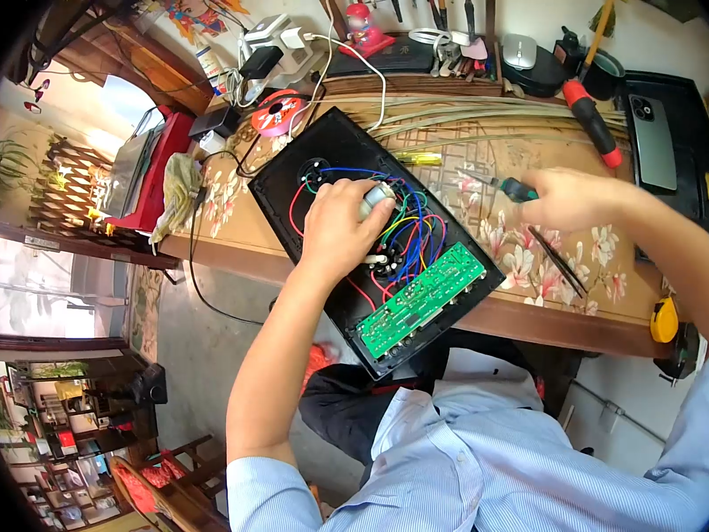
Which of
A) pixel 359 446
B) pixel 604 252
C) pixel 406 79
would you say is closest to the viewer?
pixel 604 252

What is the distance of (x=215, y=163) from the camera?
50.6 cm

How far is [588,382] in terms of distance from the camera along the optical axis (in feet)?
1.905

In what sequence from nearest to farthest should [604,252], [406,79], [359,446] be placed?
[604,252]
[406,79]
[359,446]

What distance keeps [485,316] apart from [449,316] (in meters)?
0.054

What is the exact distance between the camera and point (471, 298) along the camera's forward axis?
294mm

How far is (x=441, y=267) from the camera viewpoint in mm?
288

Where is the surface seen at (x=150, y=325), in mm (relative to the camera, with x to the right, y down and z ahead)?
(-1600, 443, 1648)

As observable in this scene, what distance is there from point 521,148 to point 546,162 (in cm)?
4.5

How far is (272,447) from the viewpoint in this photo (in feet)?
0.779

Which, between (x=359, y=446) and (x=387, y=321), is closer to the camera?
(x=387, y=321)

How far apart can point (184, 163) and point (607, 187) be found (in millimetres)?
689

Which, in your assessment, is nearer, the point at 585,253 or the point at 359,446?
the point at 585,253

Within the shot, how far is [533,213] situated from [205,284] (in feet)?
5.290

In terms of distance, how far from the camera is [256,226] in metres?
0.441

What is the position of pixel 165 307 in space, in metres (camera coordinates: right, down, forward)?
(-1.351, 0.283, 1.590)

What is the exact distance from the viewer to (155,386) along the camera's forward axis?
57.74 inches

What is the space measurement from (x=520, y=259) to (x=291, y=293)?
27.9 centimetres

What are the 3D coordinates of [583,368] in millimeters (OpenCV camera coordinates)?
(774, 350, 632)

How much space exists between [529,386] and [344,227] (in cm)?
41.7

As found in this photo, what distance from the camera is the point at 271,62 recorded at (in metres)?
0.359

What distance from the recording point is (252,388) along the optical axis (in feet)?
0.798
